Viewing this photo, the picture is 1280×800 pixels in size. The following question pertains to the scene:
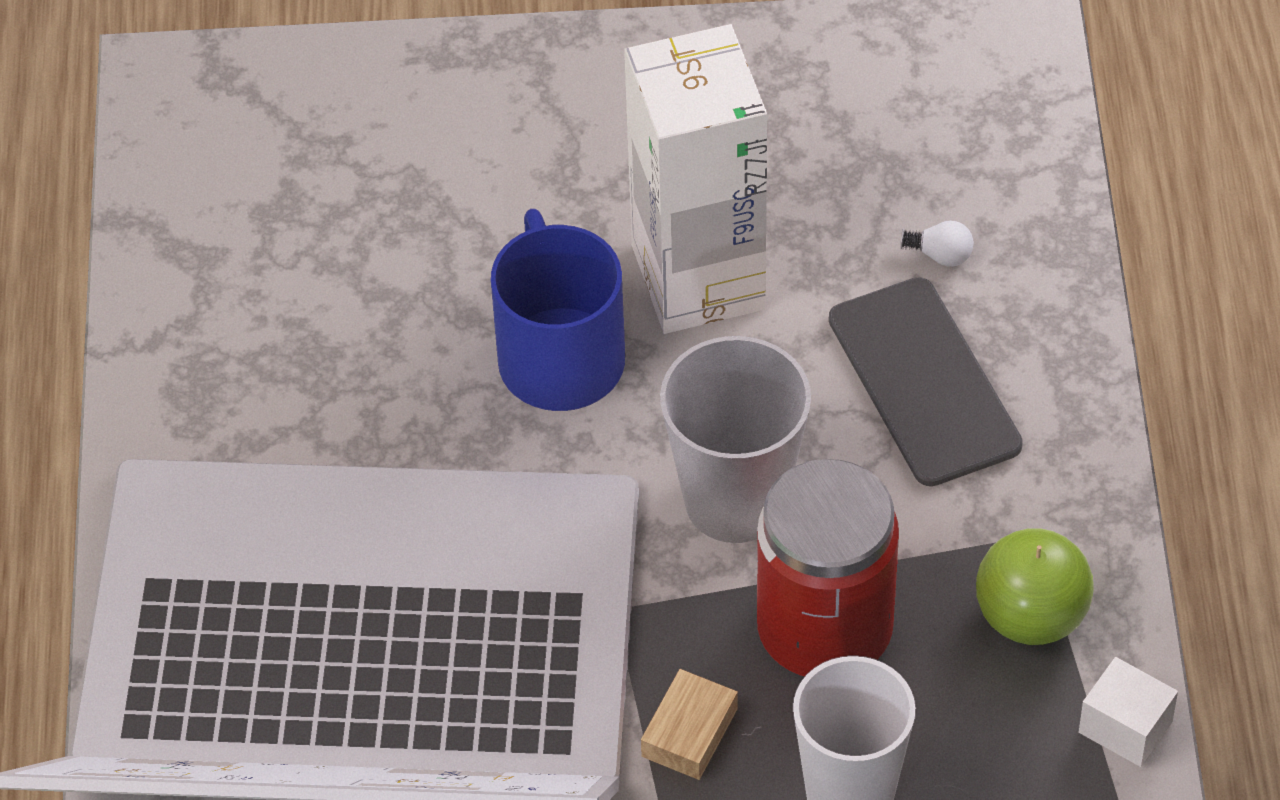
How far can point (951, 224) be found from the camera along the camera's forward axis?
2.395 metres

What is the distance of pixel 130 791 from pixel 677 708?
1.165ft

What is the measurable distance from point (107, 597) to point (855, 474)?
0.459 m

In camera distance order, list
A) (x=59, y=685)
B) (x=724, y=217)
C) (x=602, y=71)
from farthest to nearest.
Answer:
(x=59, y=685) > (x=602, y=71) > (x=724, y=217)

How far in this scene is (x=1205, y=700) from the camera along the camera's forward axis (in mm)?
3188

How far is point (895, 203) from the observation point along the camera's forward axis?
2442 mm

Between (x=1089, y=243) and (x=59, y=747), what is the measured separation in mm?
1159

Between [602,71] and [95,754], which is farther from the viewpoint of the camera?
[602,71]

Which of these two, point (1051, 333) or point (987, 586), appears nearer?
point (987, 586)

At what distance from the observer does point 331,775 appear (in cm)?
208.7

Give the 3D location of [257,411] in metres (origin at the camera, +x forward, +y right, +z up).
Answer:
(2.356, -0.238, -0.007)

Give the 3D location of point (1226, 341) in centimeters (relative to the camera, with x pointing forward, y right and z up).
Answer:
(340.7, 52.8, 5.3)

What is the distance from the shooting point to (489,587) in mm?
2262

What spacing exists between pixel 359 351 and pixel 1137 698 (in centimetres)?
54.5

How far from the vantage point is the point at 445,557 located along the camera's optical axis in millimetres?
2275

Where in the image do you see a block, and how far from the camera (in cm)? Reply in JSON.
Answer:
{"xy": [689, 724], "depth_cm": 219.4}

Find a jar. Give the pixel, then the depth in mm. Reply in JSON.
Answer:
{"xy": [826, 565], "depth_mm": 2134}

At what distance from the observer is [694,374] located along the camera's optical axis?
2.255m

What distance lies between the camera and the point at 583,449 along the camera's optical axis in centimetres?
233.4
